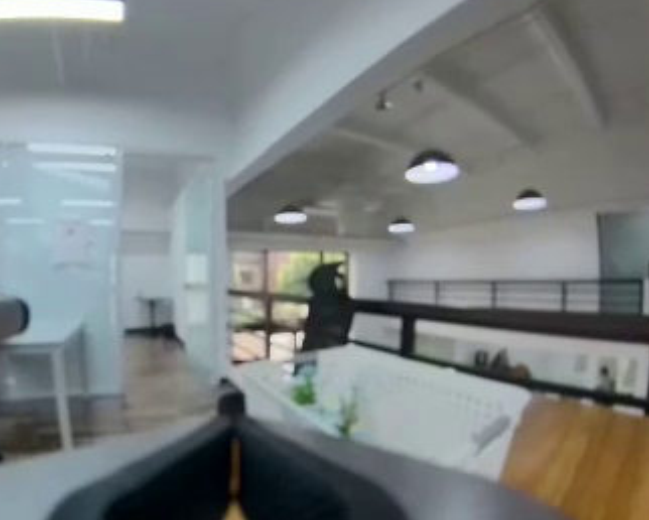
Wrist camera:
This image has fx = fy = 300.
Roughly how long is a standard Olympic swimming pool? 50 metres
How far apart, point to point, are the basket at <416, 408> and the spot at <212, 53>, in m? 3.62
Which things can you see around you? I can see a white basket, green plants, a dark bird-shaped figure, a black railing, hanging lamps, glass partitions and a white table.
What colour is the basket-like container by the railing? It is white.
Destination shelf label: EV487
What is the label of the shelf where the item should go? EV487
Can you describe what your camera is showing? It shows a bright indoor space on an upper level, with a white basket and a dark bird-shaped figure near a black railing, glass partitions on the left and lamps hanging from the ceiling.
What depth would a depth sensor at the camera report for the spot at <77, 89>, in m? 2.07
